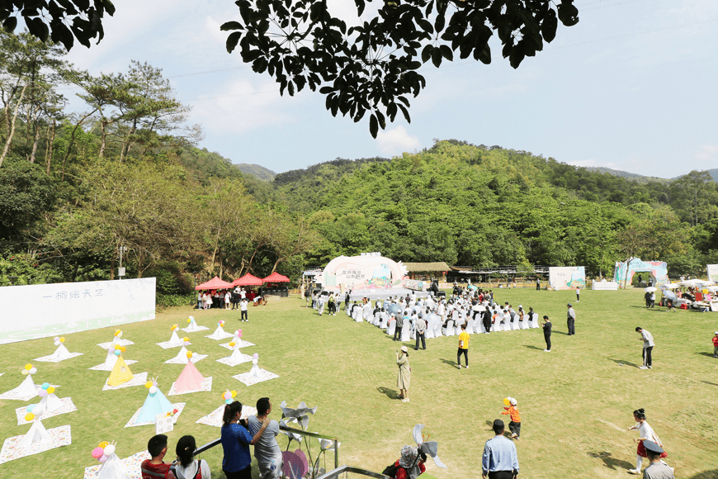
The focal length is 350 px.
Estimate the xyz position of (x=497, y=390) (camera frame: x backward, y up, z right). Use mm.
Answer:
(-8603, -3768, 3454)

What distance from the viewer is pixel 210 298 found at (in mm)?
21542

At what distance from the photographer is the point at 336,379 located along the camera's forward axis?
367 inches

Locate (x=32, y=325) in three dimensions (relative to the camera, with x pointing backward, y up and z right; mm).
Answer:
(-13232, -3306, -12483)

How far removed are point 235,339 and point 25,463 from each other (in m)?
5.66

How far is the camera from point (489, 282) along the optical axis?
4170 centimetres

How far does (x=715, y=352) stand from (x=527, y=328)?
20.0 ft

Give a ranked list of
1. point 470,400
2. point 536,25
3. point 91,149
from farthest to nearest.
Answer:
point 91,149 → point 470,400 → point 536,25

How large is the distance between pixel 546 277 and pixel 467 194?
2759 centimetres

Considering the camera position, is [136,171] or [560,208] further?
[560,208]

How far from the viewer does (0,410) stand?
730cm

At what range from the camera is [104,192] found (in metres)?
19.5

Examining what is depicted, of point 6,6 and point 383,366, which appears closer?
point 6,6

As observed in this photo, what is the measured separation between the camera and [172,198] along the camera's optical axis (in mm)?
21501

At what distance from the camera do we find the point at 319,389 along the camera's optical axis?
8.54 meters

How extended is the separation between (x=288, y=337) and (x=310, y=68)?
40.5 feet

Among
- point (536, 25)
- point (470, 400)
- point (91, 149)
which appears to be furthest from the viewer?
point (91, 149)

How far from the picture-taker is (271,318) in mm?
18448

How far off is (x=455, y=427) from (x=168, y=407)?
18.6 feet

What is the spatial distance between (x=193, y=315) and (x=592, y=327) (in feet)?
65.6

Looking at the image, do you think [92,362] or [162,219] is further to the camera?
[162,219]

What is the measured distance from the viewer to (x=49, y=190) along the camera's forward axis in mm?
21477

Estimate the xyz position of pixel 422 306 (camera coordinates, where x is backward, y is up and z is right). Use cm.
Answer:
(-1642, -321, 304)
